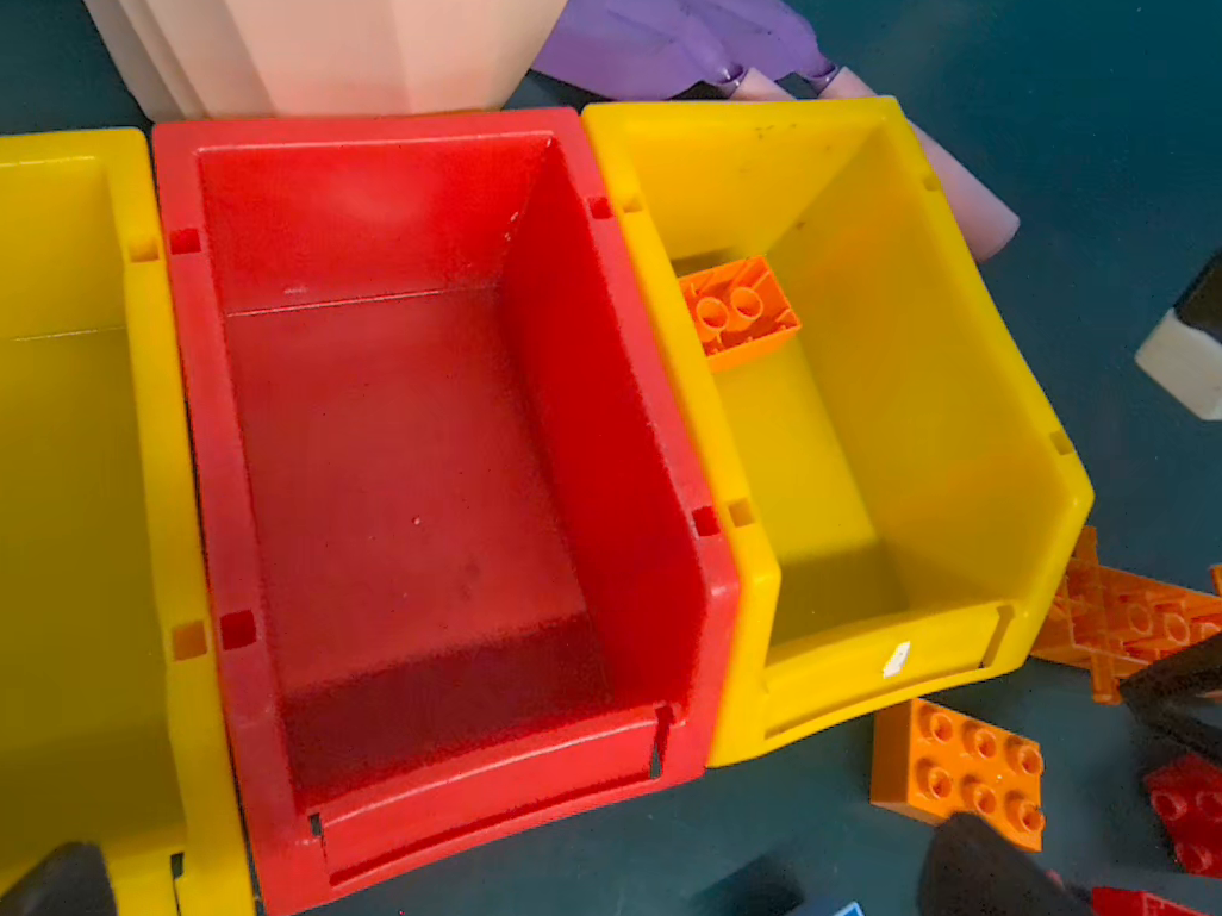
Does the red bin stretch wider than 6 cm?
yes
